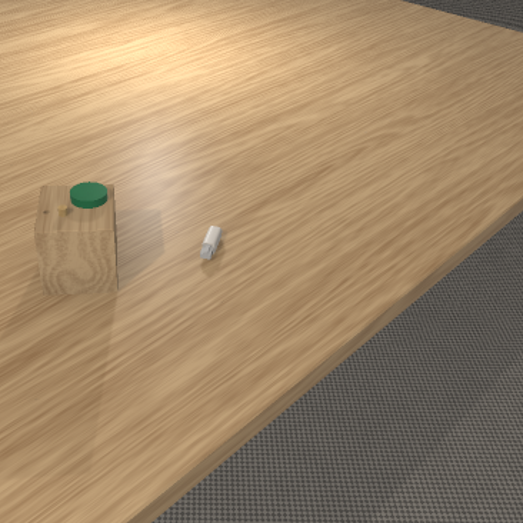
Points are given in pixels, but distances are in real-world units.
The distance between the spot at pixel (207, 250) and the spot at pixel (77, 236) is 15.1 cm.
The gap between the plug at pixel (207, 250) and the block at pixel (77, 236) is 8.8 cm.
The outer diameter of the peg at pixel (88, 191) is 3.7 cm.
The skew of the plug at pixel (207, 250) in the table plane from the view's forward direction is 7°.
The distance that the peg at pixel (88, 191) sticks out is 0.9 cm.
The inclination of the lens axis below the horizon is 36°.
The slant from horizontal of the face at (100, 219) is 0°.
